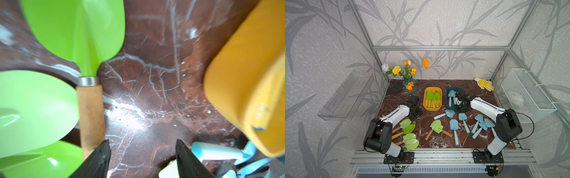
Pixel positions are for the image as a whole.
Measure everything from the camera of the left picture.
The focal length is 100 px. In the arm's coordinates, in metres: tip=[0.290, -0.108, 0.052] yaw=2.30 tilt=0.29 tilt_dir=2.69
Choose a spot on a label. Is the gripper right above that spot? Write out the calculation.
Label: pixel (260, 117)
Going straight down, the gripper lands at: (133, 116)
Error right in the picture ~ 0.164 m
Error up in the picture ~ -0.001 m
Picture right, in the arm's axes = (cos(yaw), sin(yaw)) = (cos(2.30), sin(2.30)) = (-0.666, 0.746)
Picture up, in the arm's axes = (-sin(yaw), cos(yaw)) = (-0.746, -0.666)
Move = error right * picture right + error up * picture up = 0.164 * (-0.666, 0.746) + (-0.001) * (-0.746, -0.666) = (-0.108, 0.123) m
New position = tip + move = (0.290, -0.108) + (-0.108, 0.123) = (0.182, 0.015) m
Length of the move = sqrt((-0.108)**2 + 0.123**2) = 0.164 m
Lined up (within 0.02 m)? 0.164 >= 0.02, so no
